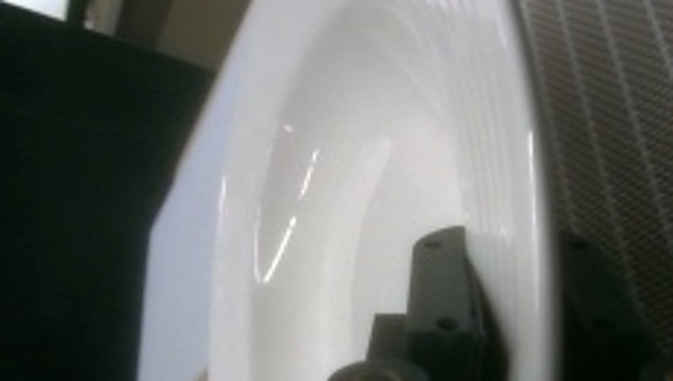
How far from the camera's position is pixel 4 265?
3.817 feet

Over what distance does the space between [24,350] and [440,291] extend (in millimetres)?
1180

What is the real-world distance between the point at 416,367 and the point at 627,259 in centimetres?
10.1

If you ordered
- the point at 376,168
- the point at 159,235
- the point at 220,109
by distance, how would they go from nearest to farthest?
1. the point at 376,168
2. the point at 220,109
3. the point at 159,235

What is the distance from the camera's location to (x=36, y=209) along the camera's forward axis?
3.938ft

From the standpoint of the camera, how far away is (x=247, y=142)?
0.829 feet

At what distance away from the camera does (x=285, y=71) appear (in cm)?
22.5

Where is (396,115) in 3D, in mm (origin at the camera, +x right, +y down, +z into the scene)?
(18, -22, 188)

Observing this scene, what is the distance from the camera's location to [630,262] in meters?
0.148

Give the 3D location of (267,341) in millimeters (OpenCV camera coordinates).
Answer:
(-24, 56, 238)

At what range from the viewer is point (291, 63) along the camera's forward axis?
221 mm

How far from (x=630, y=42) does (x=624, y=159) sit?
0.103 feet

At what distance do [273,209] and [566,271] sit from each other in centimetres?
16.4

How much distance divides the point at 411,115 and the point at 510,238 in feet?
0.351

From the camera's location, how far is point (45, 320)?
1.133m

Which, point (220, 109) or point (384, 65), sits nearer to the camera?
point (384, 65)

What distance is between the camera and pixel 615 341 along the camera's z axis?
0.224 feet

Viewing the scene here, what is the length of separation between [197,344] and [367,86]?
1.392ft

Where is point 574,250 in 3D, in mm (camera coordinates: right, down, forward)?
(35, 9, 90)

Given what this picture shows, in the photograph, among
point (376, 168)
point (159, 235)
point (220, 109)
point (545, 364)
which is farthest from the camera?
point (159, 235)

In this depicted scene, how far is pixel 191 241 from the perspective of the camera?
2.150ft

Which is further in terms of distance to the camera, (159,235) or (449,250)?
(159,235)

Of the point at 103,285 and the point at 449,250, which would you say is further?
the point at 103,285
